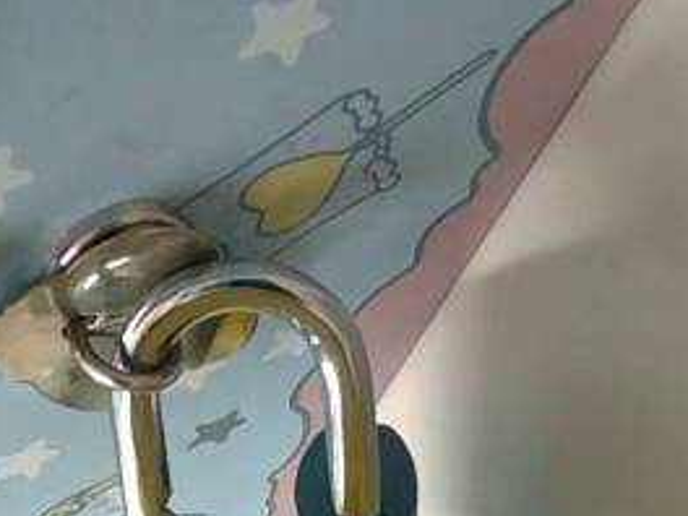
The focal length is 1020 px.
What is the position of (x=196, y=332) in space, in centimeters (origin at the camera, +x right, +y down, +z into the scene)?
(-1.2, 0.6, 8.6)

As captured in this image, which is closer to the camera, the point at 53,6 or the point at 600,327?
the point at 53,6

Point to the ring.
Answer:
(92, 363)

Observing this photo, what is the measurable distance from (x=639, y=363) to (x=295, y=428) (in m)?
0.044

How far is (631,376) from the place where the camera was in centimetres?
9.4

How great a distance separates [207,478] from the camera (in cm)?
12.0

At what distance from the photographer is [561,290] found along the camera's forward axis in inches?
3.96

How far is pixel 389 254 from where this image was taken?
0.336 feet

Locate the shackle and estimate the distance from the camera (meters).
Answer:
[285,311], 0.082 meters

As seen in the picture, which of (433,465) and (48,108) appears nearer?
(48,108)

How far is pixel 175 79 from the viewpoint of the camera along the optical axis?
0.074 m

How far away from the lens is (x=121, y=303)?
0.271 ft

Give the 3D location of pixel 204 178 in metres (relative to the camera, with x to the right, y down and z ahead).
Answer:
(-0.011, -0.006, 0.083)

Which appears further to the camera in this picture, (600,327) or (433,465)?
(433,465)

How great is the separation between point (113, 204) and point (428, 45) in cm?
2.8

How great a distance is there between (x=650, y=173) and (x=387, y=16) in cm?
2.9

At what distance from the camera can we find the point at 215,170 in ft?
0.272

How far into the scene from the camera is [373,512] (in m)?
0.087
